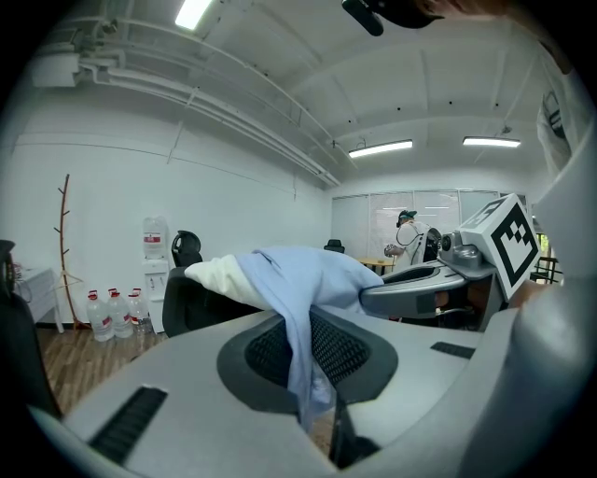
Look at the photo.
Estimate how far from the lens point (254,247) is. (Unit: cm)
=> 230.2 cm
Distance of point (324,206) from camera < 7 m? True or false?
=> True
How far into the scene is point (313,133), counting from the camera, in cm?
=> 280.8 cm
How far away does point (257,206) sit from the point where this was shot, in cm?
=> 232.8 cm
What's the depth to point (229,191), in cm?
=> 191.6 cm
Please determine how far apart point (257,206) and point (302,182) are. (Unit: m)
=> 1.438 m
